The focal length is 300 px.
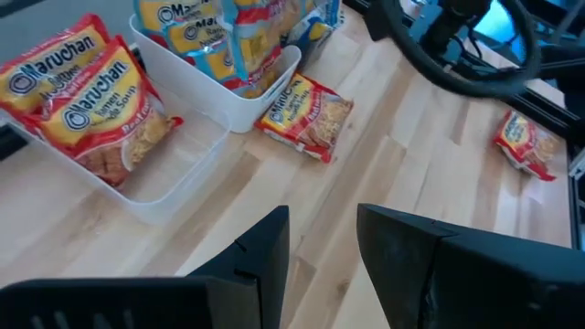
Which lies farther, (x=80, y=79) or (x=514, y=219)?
(x=514, y=219)

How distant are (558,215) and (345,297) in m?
0.45

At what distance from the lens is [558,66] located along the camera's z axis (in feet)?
1.96

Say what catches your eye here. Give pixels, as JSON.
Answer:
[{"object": "clear bin", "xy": [175, 174]}]

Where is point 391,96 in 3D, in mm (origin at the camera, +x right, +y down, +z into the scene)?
(183, -136, 561)

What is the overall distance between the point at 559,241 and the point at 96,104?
2.297 ft

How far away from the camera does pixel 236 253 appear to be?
68 millimetres

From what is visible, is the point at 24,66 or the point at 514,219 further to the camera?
the point at 514,219

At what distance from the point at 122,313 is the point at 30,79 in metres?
0.33

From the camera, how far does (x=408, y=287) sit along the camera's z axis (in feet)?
0.23

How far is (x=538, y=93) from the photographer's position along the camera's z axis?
0.68 m

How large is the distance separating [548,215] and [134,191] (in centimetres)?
66.0

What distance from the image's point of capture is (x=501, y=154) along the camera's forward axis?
0.57 m

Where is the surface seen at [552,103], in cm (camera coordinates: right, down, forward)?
(59.2, -14.8, 67.3)

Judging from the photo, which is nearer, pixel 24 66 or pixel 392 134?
pixel 24 66

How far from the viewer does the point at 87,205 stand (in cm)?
31.9

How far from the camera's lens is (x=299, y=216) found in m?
0.39

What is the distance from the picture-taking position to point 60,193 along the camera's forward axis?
31.6 centimetres
